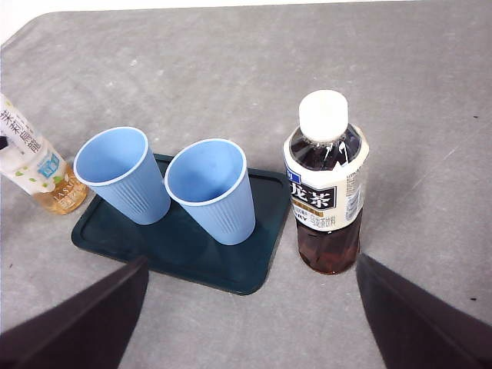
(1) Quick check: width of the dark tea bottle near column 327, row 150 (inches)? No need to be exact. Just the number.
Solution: 2
